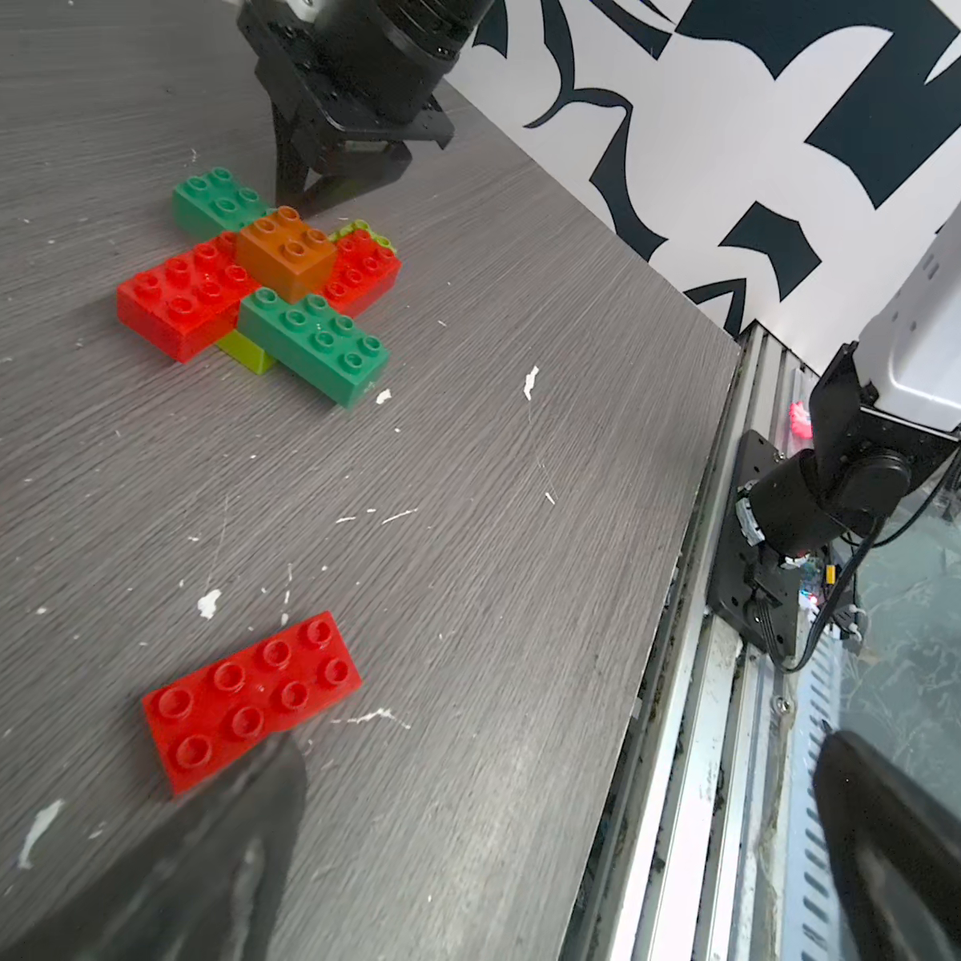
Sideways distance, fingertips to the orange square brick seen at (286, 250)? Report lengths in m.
left 0.130 meters
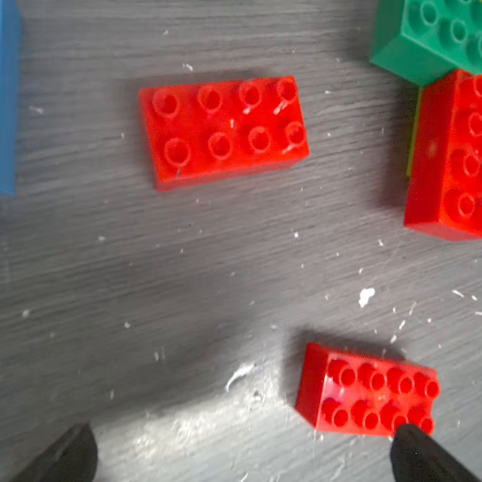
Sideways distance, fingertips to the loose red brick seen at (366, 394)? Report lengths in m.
right 0.058 meters
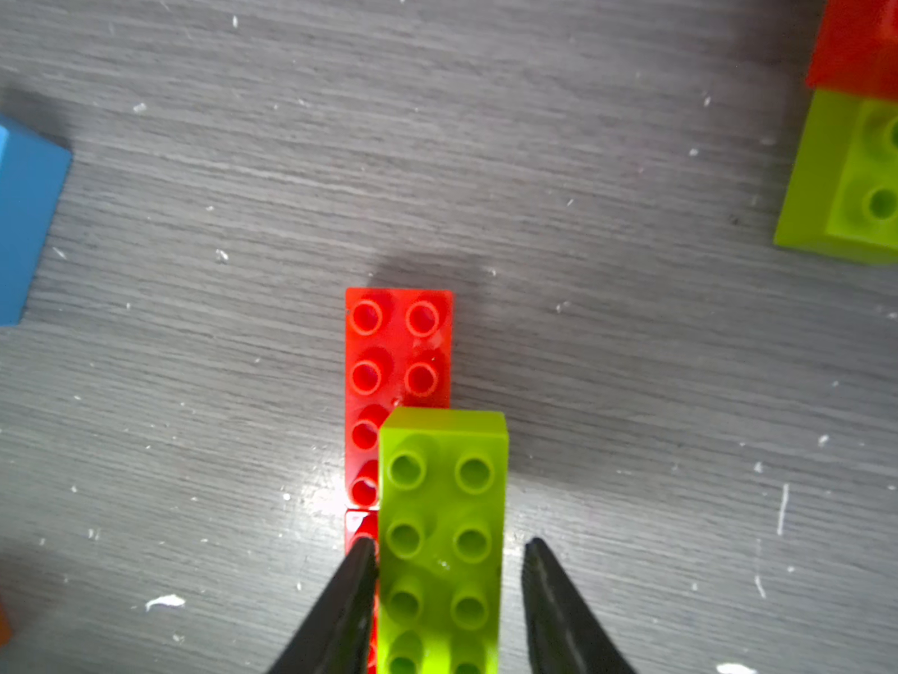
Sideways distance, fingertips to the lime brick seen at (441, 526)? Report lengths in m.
left 0.004 meters
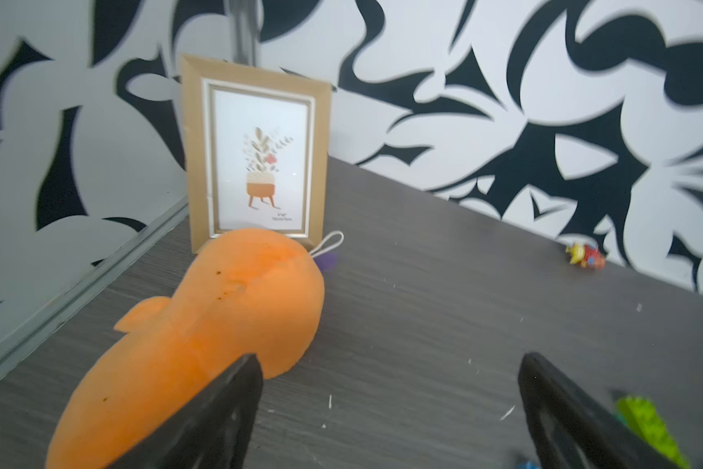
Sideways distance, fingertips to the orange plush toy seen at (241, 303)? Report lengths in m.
left 0.104 meters
